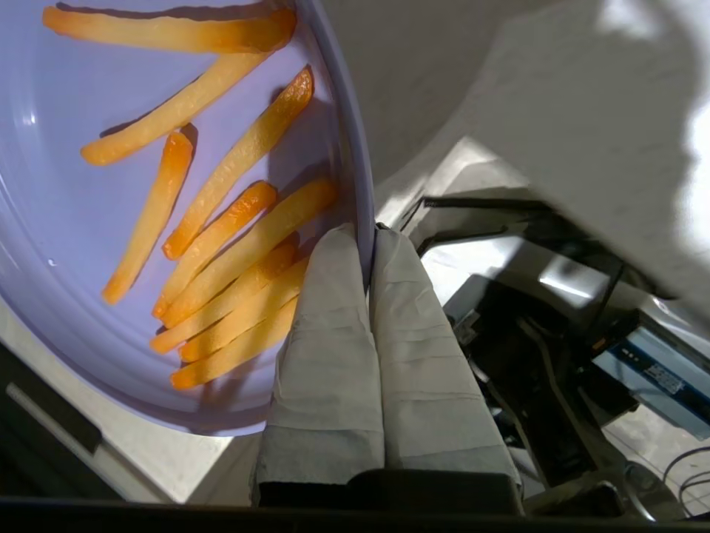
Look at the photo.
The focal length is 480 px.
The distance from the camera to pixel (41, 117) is 17 cm.
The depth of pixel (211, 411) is 17 cm.
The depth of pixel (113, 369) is 18 cm.
